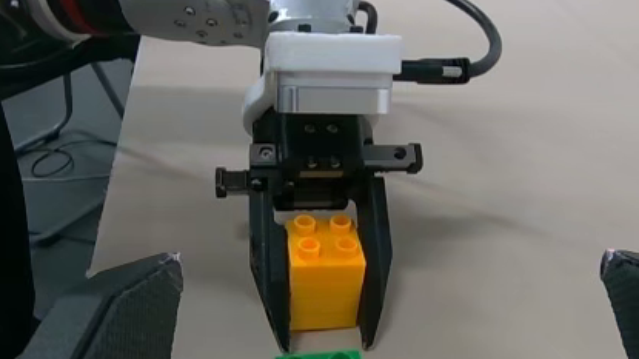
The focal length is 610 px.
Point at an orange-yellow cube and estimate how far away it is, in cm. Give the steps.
Location: (328, 262)
Edge pixels: (325, 220), (329, 329)
Size in the image = √((329 − 325)² + (329 − 220)²) = 109 px
True size ≈ 4.6 cm
Distance = focal length × true size ÷ size in the image = 610 × 4.6 ÷ 109 = 25.7 cm
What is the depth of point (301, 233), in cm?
25.0
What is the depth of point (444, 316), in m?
0.266
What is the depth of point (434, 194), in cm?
33.3
